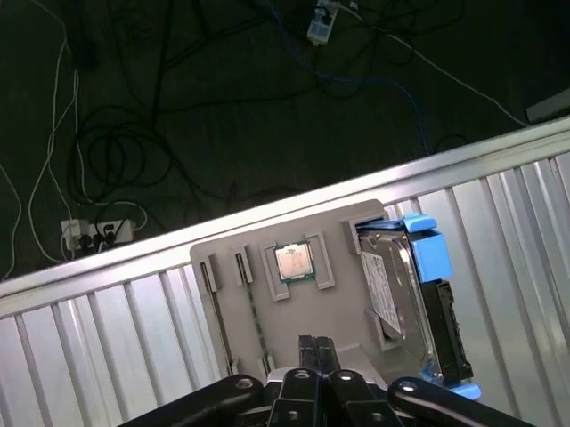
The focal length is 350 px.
Q1. Tell me if the processor chip would slide into a 7.9 centimetres opening without touching the sides. Return a boolean.
A1. True

Q2. In three-dimensional space, how far apart are the processor chip near (294, 257) and the grey parts holder near (258, 309), in cm? Roughly is fine. Don't use digits.
A2. Seven centimetres.

Q3. Report the depth value at the grey parts holder. In cm, please. Roughly is fine. Don't use digits.
A3. Thirty-six centimetres.

Q4. the depth at the processor chip, in cm? Roughly is fine. Don't use digits.
A4. Thirty-six centimetres.

